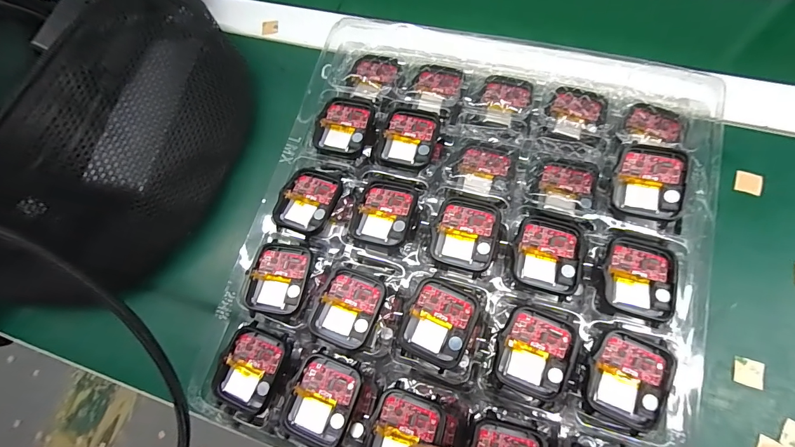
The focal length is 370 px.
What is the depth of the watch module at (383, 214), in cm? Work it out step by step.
Endpoints: (392, 183), (376, 245)
True size ≈ 4.1 cm
Apparent size = √((392 - 376)² + (245 - 183)²) = 64 px
Depth = focal length · true size / apparent size = 370 · 4.1 / 64 = 23.7 cm
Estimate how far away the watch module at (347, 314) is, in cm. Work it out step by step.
Endpoints: (361, 274), (334, 344)
True size ≈ 4.4 cm
Apparent size = √((361 - 334)² + (344 - 274)²) = 75 px
Depth = focal length · true size / apparent size = 370 · 4.4 / 75 = 21.7 cm
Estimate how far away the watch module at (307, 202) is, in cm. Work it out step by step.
Endpoints: (322, 172), (293, 231)
True size ≈ 4.2 cm
Apparent size = √((322 - 293)² + (231 - 172)²) = 66 px
Depth = focal length · true size / apparent size = 370 · 4.2 / 66 = 23.5 cm
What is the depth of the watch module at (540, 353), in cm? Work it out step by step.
Endpoints: (550, 316), (519, 392)
True size ≈ 4.3 cm
Apparent size = √((550 - 519)² + (392 - 316)²) = 82 px
Depth = focal length · true size / apparent size = 370 · 4.3 / 82 = 19.4 cm
